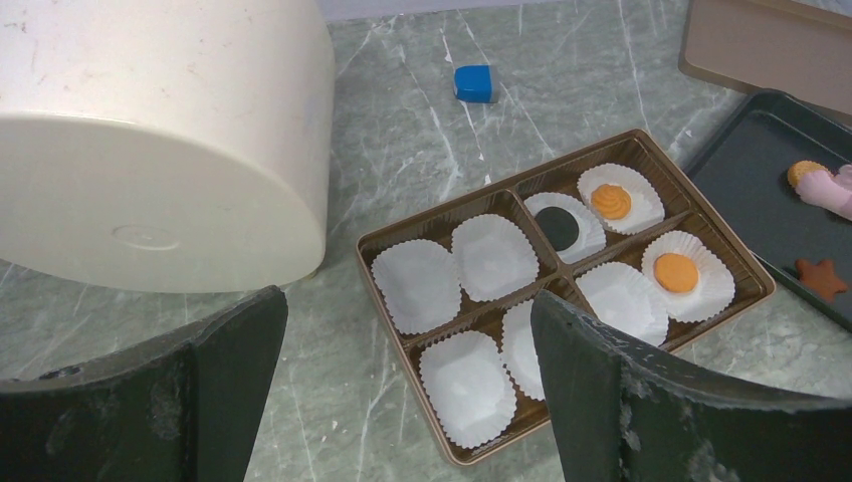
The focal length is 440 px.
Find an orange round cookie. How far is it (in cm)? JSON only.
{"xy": [675, 271], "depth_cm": 42.1}
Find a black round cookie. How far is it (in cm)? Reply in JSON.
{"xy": [558, 223], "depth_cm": 43.8}
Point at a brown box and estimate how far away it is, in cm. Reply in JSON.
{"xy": [628, 150], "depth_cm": 45.2}
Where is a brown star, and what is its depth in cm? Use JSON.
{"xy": [818, 276], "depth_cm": 42.8}
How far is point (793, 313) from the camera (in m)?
0.423
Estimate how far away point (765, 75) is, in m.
0.568
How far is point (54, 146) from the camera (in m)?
0.194
